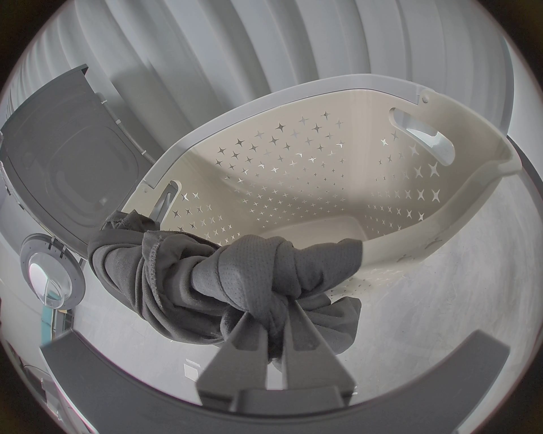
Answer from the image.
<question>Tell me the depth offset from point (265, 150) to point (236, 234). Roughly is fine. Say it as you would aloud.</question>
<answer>Twelve centimetres.</answer>
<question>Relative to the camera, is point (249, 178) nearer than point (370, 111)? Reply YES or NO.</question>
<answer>NO.</answer>
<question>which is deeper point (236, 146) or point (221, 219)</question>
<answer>Point (221, 219).</answer>
